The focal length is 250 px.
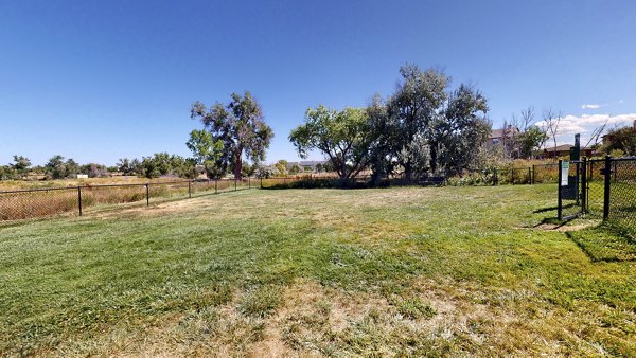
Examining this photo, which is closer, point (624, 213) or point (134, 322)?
point (134, 322)

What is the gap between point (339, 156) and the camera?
2519 cm

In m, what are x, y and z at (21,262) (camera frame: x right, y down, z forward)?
(-4.82, 1.35, 4.13)

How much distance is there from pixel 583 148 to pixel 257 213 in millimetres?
38453

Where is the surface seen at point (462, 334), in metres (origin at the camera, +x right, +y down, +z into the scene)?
(1.20, 1.29, 2.11)

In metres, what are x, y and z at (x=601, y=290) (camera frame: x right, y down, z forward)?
(2.92, 1.15, 2.62)

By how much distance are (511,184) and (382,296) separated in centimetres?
1650

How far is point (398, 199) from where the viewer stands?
11133 mm

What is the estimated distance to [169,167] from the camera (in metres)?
45.3

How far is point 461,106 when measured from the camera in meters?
20.2

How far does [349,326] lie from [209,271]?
2202mm

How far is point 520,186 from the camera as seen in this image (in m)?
13.2

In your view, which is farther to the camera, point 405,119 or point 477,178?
point 405,119

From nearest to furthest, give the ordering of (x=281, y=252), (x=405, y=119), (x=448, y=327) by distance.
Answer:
(x=448, y=327) → (x=281, y=252) → (x=405, y=119)

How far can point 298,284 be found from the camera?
3127 mm

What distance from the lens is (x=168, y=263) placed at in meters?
3.91

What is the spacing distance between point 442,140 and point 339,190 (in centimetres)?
919

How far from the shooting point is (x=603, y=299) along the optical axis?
247 centimetres

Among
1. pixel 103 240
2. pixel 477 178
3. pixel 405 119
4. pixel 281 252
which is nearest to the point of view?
pixel 281 252

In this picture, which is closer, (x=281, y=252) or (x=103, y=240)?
(x=281, y=252)

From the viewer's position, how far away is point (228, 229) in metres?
6.04

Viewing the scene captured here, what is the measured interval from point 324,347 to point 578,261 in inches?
143

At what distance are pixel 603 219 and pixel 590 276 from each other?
10.2ft
